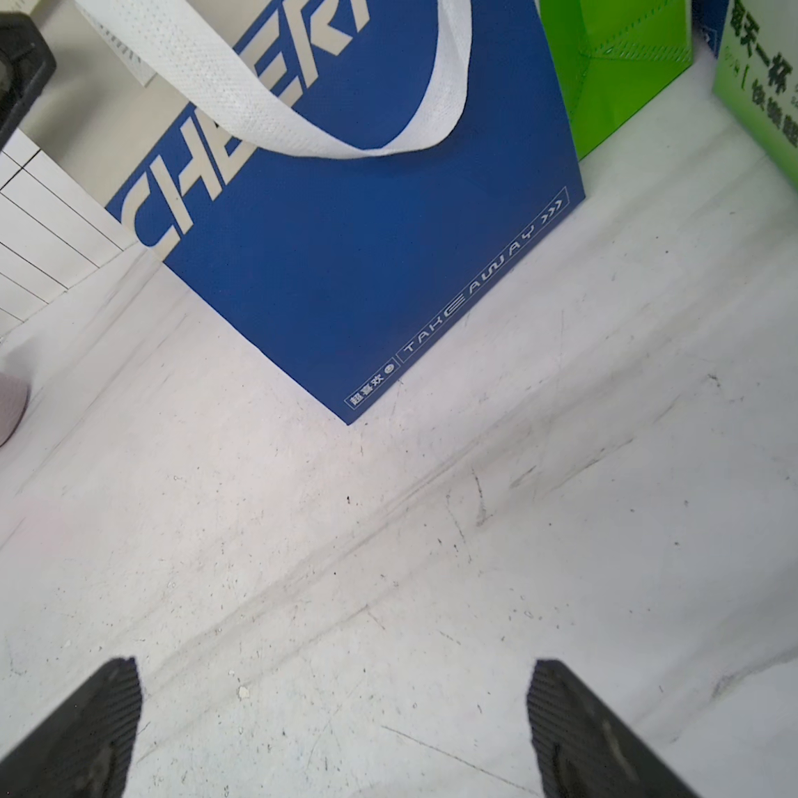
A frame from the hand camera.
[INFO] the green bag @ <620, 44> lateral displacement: right: 156 millimeters
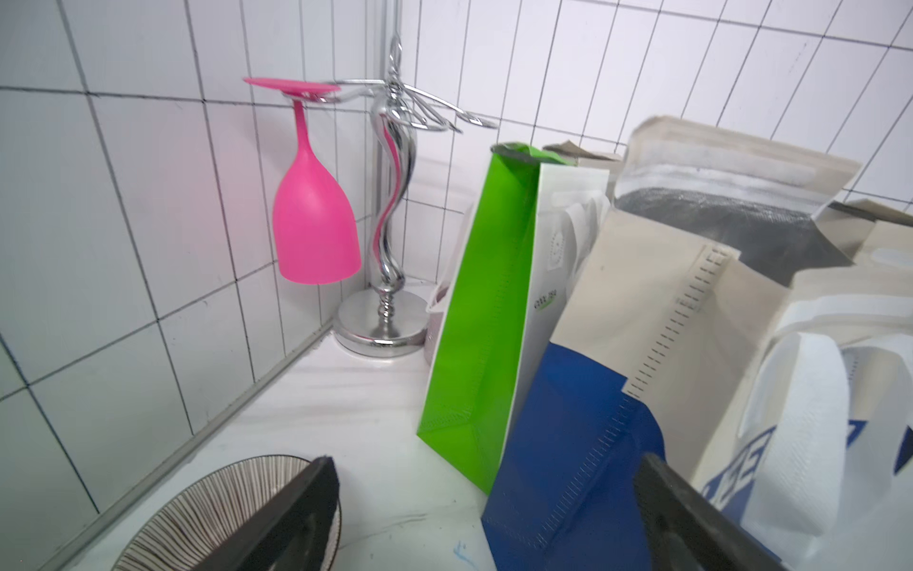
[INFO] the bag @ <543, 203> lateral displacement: right: 43 millimeters
